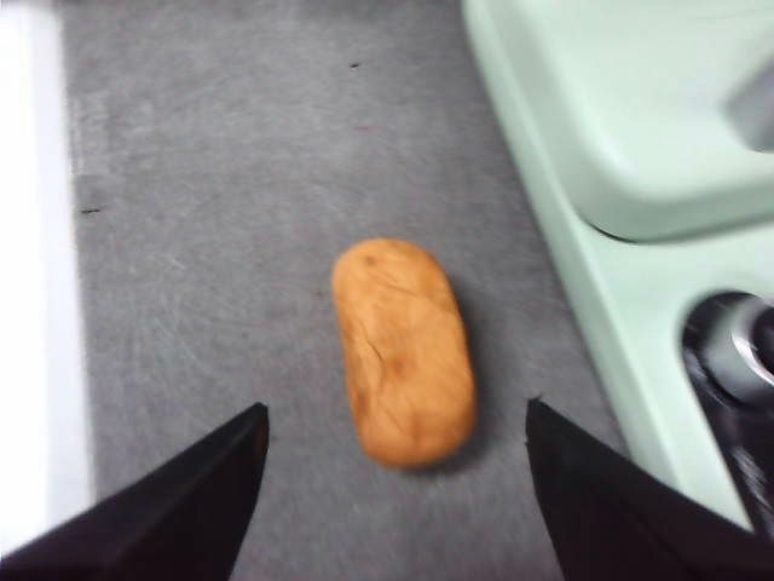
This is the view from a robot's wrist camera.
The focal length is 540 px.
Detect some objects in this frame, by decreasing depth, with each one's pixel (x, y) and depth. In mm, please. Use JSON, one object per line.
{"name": "orange bread loaf", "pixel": [410, 380], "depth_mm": 198}
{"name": "light green plastic tray", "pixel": [647, 206], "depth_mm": 193}

